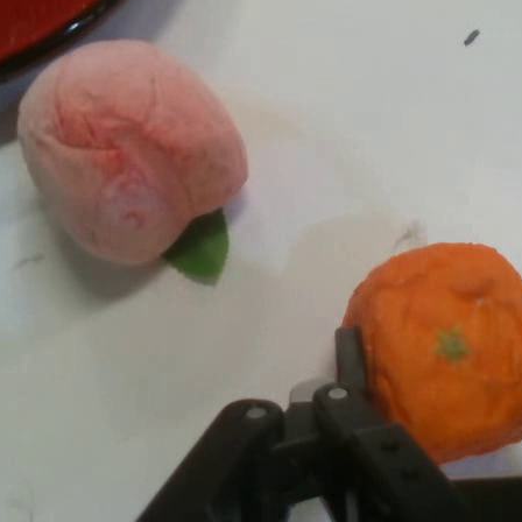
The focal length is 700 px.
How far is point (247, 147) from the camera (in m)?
0.274
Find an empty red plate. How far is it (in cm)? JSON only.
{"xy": [13, 8], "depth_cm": 29.5}
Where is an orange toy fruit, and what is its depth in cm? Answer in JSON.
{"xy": [449, 346], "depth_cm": 16.1}
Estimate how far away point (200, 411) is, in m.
0.241
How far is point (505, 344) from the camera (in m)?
0.162
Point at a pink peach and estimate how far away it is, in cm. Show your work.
Position in the image: (125, 147)
Edge pixels: (57, 59), (189, 223)
Apparent size = sqrt((189 - 57)^2 + (223 - 59)^2) = 211 px
Real size: about 6.5 cm
Depth = focal length * real size / apparent size = 700 * 6.5 / 211 = 21.6 cm
